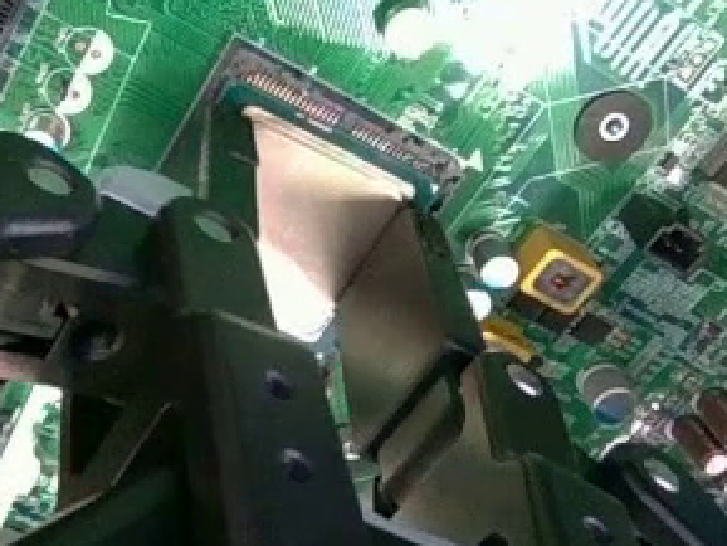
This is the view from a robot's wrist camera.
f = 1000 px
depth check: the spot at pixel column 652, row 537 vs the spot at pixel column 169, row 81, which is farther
spot at pixel column 169, row 81
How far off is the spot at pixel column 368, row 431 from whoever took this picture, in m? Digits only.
0.136
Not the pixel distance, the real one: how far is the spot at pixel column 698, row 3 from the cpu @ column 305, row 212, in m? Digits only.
0.066
